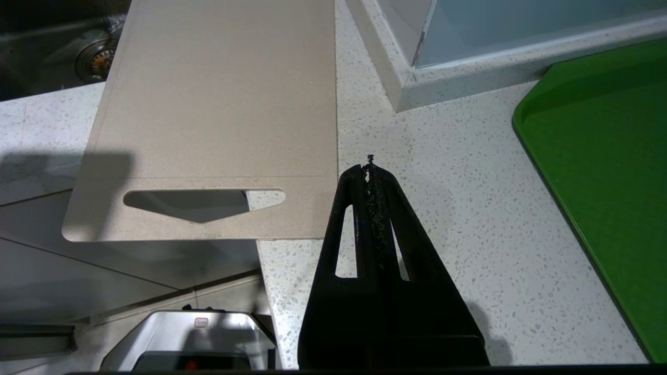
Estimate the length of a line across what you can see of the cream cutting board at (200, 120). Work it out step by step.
Physical size ≈ 25.1 cm
Endpoints: (95, 120), (335, 120)
Size in pixels = 335 − 95 = 240 px
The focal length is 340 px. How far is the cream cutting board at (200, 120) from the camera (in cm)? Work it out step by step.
Distance = focal length × physical size ÷ size in pixels = 340 × 25.1 ÷ 240 = 35.6 cm
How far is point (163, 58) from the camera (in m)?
0.38
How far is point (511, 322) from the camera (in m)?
0.28
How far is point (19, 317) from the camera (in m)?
0.83
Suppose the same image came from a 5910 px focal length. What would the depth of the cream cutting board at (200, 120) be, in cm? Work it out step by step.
Distance = focal length × physical size ÷ size in pixels = 5910 × 25.1 ÷ 240 = 618.1 cm
